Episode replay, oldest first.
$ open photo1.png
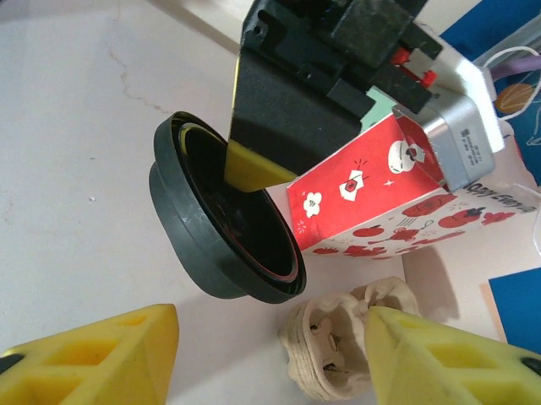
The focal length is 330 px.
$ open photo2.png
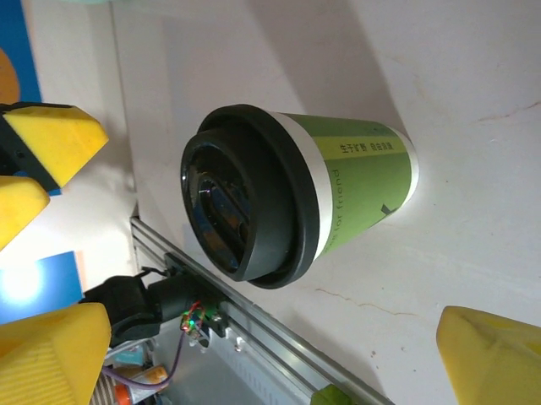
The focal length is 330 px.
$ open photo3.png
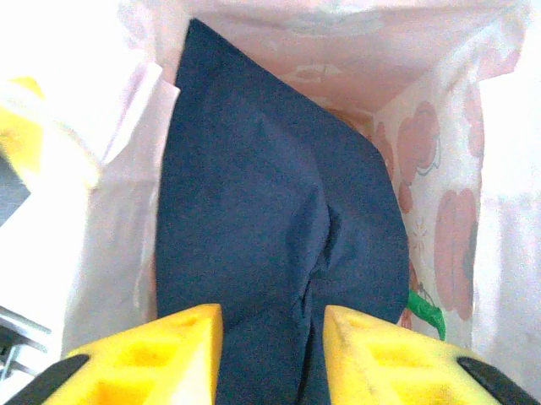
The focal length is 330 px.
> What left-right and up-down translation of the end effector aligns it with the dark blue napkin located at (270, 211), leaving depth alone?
Left: 0.1 cm, up: 0.4 cm.
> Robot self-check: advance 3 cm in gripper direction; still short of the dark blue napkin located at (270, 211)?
Yes.
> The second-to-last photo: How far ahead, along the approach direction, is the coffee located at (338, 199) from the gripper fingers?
6.2 cm.
